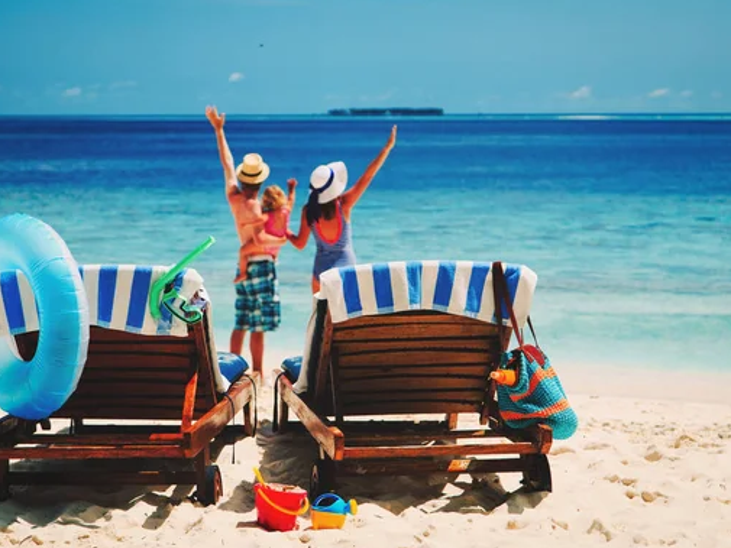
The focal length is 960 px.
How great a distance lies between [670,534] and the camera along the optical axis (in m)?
3.60

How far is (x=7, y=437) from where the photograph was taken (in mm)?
3932

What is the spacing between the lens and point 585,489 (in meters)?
4.08

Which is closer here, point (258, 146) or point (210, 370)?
point (210, 370)

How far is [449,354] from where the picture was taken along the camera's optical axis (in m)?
4.13

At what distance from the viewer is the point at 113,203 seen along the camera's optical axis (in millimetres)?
20092

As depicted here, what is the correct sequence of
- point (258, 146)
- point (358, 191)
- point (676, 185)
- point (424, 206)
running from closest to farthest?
point (358, 191) < point (424, 206) < point (676, 185) < point (258, 146)

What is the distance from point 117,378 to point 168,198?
17.5 metres

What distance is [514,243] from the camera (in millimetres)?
14310

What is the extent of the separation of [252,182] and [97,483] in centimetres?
261

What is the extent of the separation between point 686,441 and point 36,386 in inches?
124

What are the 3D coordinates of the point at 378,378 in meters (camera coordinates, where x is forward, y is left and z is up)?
(4.17, -0.06, -0.45)

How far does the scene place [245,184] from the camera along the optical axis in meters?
6.00

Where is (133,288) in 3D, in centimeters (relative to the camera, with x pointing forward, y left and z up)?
(384, 92, -6)

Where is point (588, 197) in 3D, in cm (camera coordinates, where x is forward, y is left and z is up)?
(2251, -518, 178)

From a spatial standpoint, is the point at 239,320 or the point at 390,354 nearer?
the point at 390,354

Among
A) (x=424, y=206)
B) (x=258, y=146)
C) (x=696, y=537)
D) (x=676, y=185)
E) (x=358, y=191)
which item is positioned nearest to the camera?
(x=696, y=537)

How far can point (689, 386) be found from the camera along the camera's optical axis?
673 cm

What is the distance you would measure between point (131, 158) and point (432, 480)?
35385 mm

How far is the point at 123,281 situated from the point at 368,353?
3.48ft

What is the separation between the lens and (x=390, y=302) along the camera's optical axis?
154 inches

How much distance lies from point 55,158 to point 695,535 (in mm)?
36420

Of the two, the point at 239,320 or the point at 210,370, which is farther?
the point at 239,320
